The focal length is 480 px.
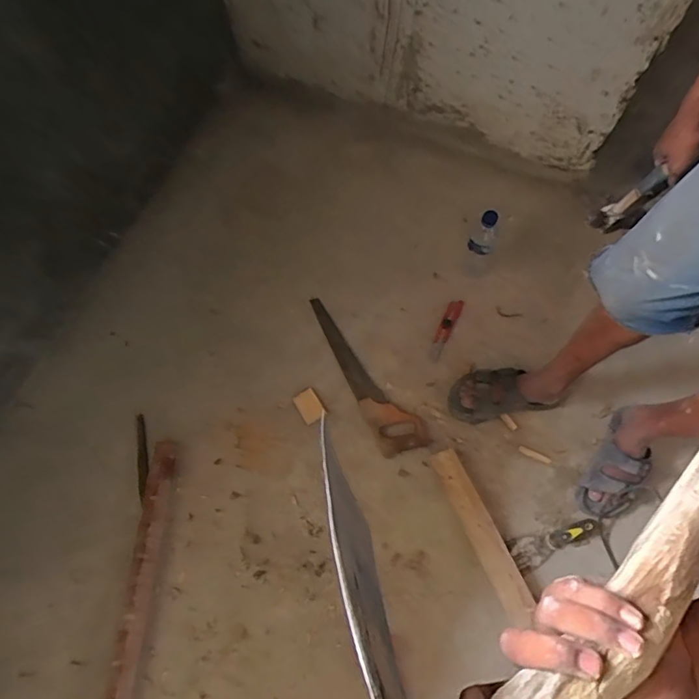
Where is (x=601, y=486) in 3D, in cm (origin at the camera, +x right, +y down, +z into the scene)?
(53.0, 28.9, 101.0)

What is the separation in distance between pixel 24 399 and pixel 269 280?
630 mm

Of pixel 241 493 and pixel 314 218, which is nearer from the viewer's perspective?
pixel 241 493

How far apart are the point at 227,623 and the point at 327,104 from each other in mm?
1247

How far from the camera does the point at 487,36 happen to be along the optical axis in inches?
40.54

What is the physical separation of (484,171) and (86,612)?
139.4 centimetres

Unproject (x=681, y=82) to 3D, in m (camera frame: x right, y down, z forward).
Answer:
(0.691, -0.556, 0.996)

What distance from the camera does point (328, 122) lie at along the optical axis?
4.148ft

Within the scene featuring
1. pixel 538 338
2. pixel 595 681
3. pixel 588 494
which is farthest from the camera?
pixel 538 338

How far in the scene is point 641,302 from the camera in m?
0.703

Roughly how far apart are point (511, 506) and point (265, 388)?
621mm

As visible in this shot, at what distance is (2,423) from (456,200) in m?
1.229

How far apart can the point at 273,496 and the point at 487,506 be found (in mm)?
473

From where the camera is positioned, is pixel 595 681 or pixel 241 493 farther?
pixel 241 493

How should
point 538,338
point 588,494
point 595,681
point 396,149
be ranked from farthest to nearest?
point 396,149 → point 538,338 → point 588,494 → point 595,681

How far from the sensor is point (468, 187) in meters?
1.290

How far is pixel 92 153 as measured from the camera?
0.965 meters

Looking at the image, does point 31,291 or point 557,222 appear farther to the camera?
point 557,222

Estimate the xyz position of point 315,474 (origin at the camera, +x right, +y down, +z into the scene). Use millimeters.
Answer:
(-72, 263, 1007)

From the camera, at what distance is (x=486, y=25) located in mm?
1012

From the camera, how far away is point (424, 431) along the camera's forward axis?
3.578ft

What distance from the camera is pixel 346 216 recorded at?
1282 mm

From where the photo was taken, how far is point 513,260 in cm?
123.4
